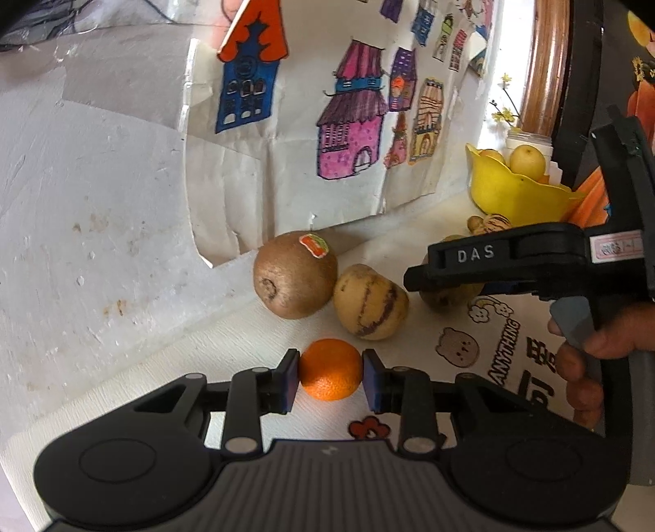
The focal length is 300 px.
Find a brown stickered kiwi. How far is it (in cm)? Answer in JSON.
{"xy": [295, 275], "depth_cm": 17.8}
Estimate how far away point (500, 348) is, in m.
0.208
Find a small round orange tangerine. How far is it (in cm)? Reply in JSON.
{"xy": [330, 369], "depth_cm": 13.2}
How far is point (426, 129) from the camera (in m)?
0.300
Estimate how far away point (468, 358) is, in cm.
19.6
